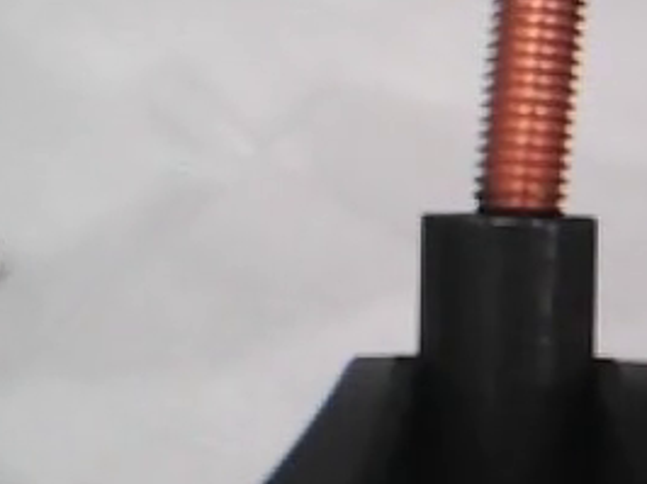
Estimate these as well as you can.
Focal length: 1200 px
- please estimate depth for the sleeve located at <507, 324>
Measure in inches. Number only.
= 4.3
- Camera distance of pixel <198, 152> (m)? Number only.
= 0.540
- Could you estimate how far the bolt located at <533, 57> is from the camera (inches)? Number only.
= 4.5
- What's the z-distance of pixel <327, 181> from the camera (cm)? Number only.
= 54.4
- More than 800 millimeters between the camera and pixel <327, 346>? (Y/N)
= N
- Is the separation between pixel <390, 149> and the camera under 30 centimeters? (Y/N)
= N
